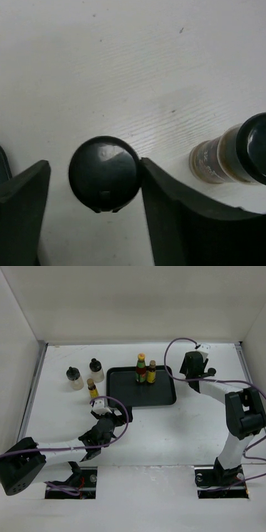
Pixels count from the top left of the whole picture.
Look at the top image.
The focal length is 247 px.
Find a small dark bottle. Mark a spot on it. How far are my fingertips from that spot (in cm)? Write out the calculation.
Where the fingertips would meet: at (94, 164), depth ≈ 14.9 cm
Small dark bottle: at (105, 173), depth ≈ 13.1 cm
Ahead = object depth − fingertip depth = 13.1 − 14.9 = -1.8 cm
Right of the fingertips ≈ 0.7 cm
Down from the fingertips ≈ 0.2 cm
Distance = √(ahead² + right² + down²) = √((-1.8)² + 0.7² + 0.2²) = 1.9 cm
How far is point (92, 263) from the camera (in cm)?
22.2
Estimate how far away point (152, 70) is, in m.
0.256
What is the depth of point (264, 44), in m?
0.253
